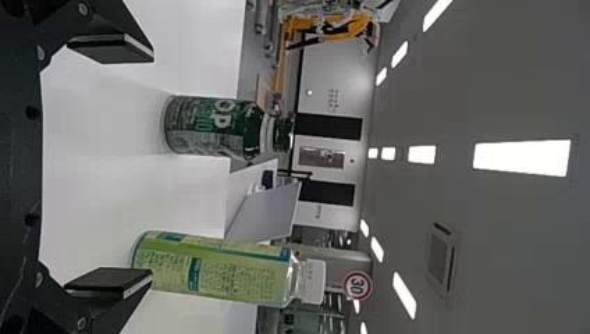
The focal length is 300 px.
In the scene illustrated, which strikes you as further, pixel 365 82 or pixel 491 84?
pixel 365 82

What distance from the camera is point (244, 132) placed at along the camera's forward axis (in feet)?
0.998

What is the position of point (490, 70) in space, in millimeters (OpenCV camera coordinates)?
(2085, -1024, 3190)

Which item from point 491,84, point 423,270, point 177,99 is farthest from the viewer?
point 423,270

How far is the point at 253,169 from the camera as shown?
1.378m

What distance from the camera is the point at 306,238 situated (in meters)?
9.959

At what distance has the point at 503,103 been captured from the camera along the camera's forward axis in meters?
2.892

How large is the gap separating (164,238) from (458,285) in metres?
3.819

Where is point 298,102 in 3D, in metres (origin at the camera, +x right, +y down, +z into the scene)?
(0.100, -2.051, 9.711)

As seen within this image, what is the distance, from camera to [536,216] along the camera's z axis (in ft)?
7.475

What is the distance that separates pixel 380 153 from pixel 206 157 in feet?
26.046

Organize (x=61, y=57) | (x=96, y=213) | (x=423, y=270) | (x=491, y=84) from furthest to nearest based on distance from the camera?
(x=423, y=270) > (x=491, y=84) > (x=96, y=213) > (x=61, y=57)

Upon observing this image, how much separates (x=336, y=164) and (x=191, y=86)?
371.69 inches

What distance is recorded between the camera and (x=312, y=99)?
9.648 m

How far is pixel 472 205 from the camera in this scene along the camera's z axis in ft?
10.604

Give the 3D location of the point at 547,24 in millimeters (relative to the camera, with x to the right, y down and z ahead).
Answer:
(2056, -1156, 2435)

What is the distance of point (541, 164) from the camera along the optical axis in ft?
7.418

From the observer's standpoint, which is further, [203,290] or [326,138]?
[326,138]

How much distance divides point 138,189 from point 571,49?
9.769 feet

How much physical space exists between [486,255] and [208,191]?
320.5 centimetres

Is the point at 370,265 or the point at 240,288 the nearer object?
the point at 240,288

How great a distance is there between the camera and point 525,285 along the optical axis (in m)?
2.323

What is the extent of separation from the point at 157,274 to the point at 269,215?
2.468 feet
